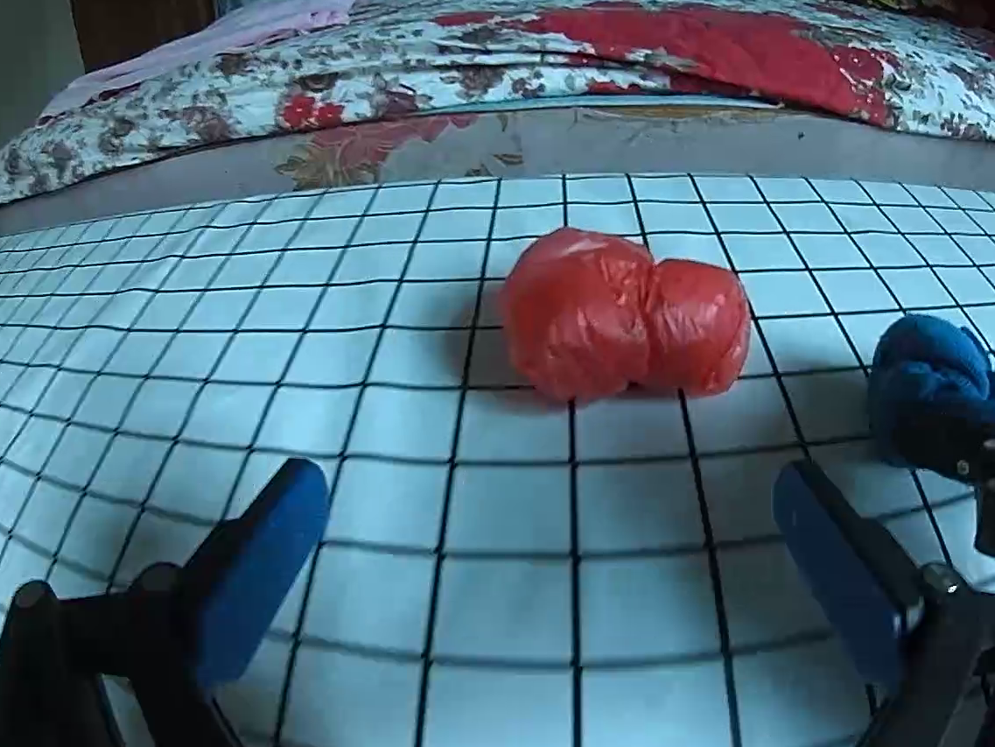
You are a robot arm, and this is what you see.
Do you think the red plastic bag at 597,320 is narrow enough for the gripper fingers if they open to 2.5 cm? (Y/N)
N
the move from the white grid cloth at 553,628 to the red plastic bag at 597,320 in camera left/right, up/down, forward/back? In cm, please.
right by 1.5 / up by 9.2 / forward by 4.1
